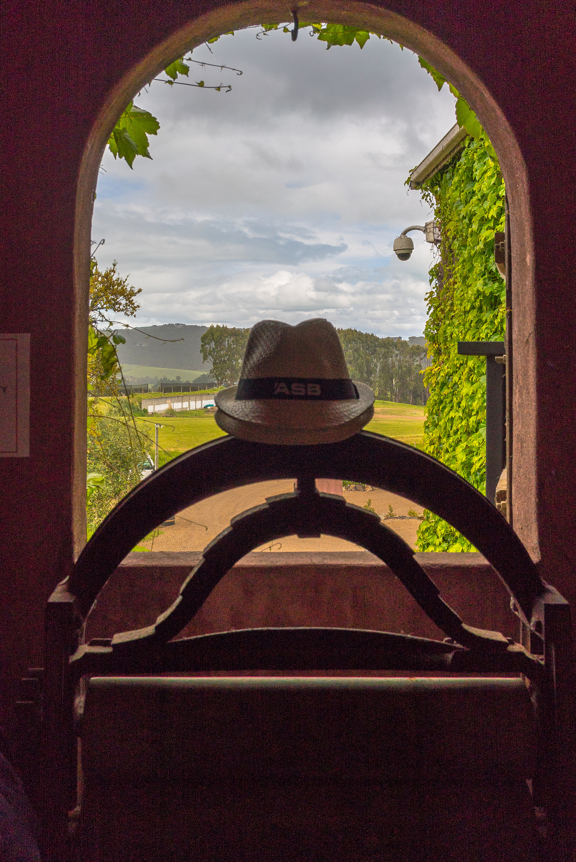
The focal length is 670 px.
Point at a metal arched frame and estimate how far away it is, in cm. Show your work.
Pixel: (308, 465)
Edges: (121, 500), (494, 507)
Apparent span = sqrt((494 - 121)^2 + (507 - 500)^2) = 373 px
Real span ≈ 65.0 cm
Depth = focal length * real span / apparent span = 670 * 65.0 / 373 = 116.8 cm
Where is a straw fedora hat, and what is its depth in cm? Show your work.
Pixel: (294, 387)
Edges: (217, 394), (368, 387)
Apparent span = sqrt((368 - 217)^2 + (394 - 387)^2) = 151 px
Real span ≈ 26.0 cm
Depth = focal length * real span / apparent span = 670 * 26.0 / 151 = 115.4 cm
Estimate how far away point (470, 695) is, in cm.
116.4
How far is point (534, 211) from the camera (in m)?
1.294
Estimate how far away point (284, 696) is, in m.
1.151
